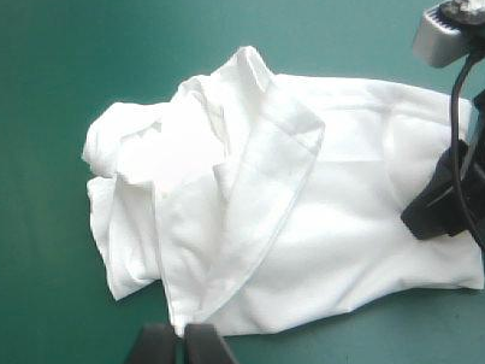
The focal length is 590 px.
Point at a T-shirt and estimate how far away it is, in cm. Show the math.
Location: (277, 239)
Edges: (244, 47), (303, 323)
Size in the image = √((303 - 244)² + (323 - 47)²) = 282 px
Real size ≈ 21.0 cm
Distance = focal length · real size / size in the image = 590 · 21.0 / 282 = 43.9 cm
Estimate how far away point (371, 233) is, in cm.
40.4
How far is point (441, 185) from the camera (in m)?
0.372
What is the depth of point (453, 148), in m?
0.358
